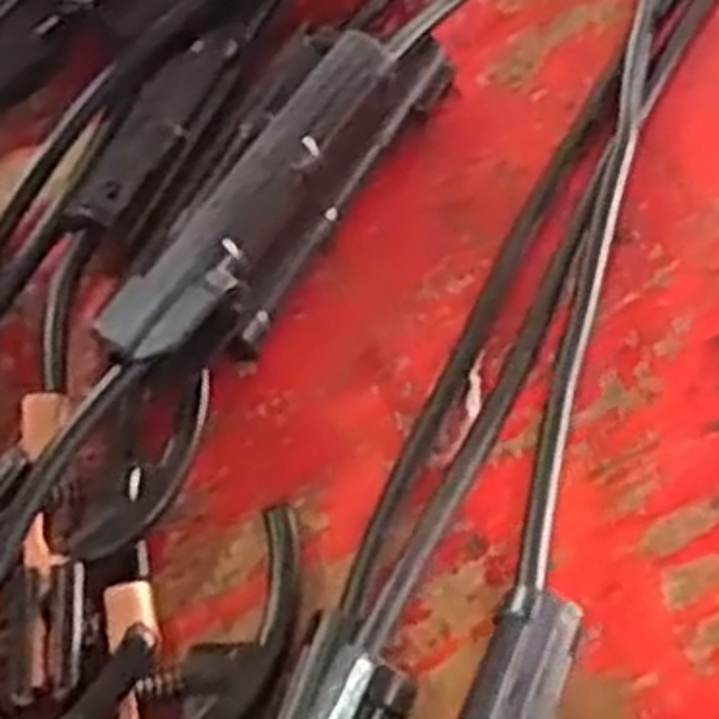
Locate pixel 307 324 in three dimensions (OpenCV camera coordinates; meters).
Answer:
(-0.020, -0.014, 0.490)

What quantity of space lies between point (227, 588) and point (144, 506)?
0.041 metres

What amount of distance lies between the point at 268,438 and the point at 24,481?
8.9 cm

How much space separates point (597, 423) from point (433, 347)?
0.224 feet

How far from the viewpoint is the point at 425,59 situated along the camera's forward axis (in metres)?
0.504

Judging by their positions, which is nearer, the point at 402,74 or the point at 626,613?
the point at 626,613

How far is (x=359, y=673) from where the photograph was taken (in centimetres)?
38.5

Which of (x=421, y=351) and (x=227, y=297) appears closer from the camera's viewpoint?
(x=227, y=297)

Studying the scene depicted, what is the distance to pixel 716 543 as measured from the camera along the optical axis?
0.449m

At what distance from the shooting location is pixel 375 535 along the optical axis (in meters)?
0.445

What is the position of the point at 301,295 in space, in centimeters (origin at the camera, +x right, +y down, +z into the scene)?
(-2.3, -2.5, 49.4)

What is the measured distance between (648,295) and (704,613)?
122 mm

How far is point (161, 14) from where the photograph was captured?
51.3 centimetres

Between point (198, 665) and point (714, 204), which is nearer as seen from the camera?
point (198, 665)

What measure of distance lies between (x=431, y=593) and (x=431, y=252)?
135 mm

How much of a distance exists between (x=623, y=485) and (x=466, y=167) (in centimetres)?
14.8

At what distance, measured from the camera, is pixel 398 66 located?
0.483m

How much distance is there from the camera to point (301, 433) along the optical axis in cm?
47.4

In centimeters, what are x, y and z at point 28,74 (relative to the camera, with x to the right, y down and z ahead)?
(-14.1, -12.1, 53.1)

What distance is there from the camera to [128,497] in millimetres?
438

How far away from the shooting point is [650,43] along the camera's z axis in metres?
0.522
